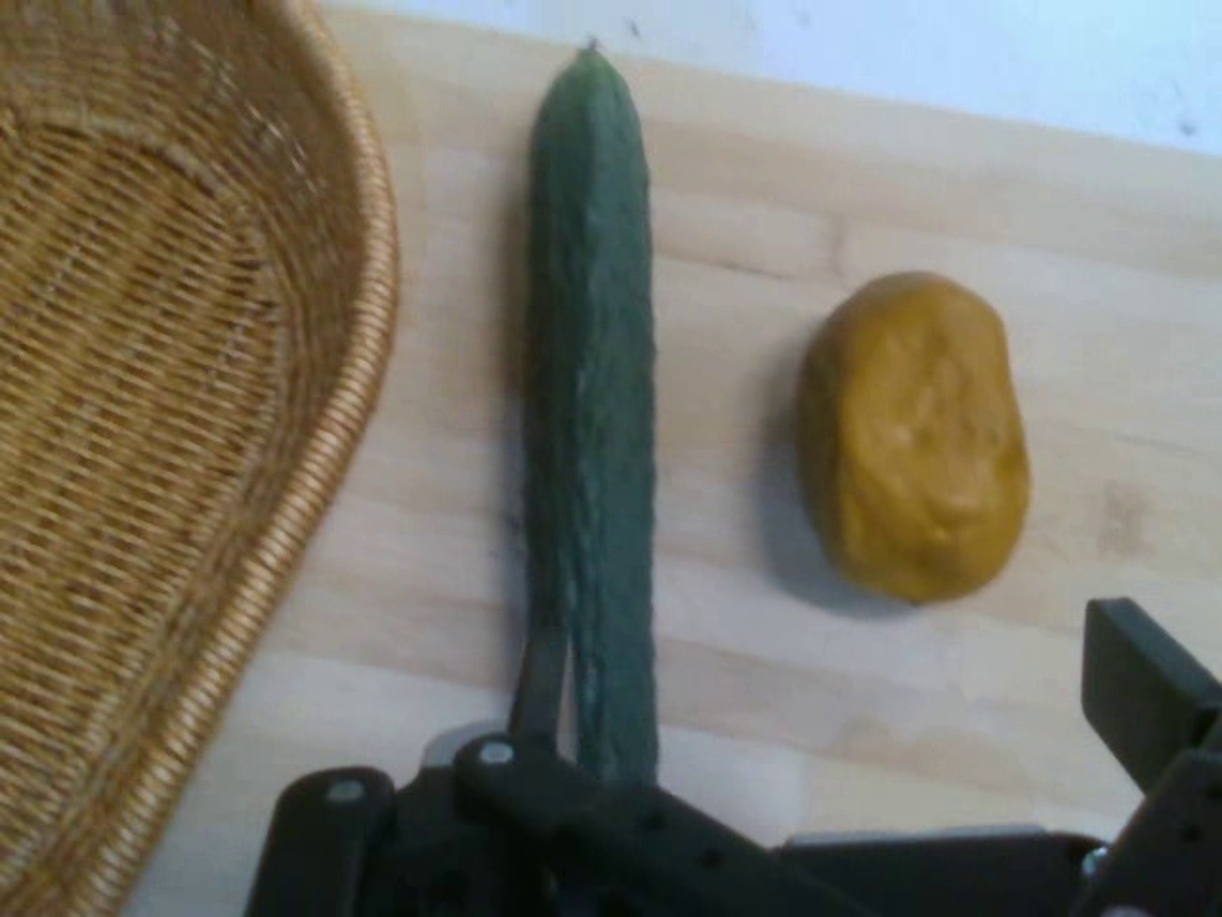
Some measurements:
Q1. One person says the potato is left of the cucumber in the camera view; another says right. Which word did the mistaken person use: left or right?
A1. left

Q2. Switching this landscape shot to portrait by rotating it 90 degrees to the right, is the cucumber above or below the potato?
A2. above

